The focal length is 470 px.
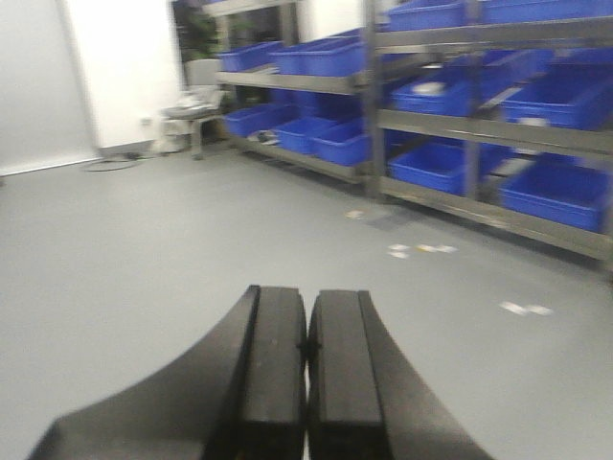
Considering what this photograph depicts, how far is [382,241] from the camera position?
2296 millimetres

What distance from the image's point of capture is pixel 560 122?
185.1cm

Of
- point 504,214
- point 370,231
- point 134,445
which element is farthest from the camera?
point 370,231

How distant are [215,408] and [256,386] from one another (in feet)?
0.055

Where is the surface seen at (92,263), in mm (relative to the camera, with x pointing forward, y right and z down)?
(2418, -1032, 275)

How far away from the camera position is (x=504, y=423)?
4.135ft

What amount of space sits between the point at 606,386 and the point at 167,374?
55.50 inches

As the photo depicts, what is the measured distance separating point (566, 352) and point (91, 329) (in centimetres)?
170.5

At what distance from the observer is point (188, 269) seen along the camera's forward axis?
2281mm

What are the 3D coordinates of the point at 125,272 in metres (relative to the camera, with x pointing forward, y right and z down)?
(2.264, -0.808, 0.304)

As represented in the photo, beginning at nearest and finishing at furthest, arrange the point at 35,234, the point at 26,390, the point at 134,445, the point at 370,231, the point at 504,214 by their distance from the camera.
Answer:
the point at 134,445 < the point at 26,390 < the point at 504,214 < the point at 370,231 < the point at 35,234

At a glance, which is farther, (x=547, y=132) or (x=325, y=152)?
(x=325, y=152)

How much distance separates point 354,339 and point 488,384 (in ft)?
4.905

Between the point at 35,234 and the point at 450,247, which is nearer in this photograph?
the point at 450,247

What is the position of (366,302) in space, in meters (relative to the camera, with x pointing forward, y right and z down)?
(0.111, 0.017, 0.022)

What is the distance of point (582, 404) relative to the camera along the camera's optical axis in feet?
4.285

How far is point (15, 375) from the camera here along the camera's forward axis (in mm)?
1678

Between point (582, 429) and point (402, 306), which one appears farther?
point (402, 306)

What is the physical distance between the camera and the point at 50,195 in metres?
3.495

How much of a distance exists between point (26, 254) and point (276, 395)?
113.68 inches

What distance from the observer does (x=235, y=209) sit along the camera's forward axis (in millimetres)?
2922

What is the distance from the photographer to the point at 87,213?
10.107ft

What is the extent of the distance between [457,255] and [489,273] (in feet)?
0.653
